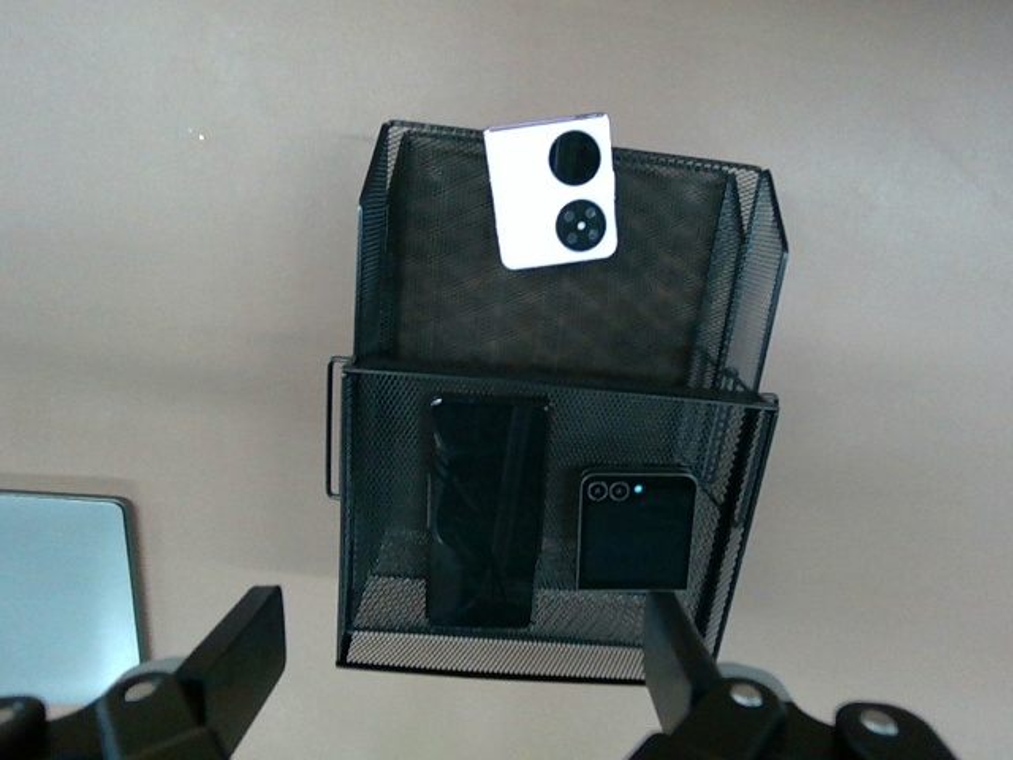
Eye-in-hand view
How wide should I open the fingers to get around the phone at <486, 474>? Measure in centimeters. The estimated width of the phone at <486, 474> is 6.9 cm.
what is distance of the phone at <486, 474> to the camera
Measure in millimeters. From where the picture was taken, the phone at <486, 474> is about 363 mm away.
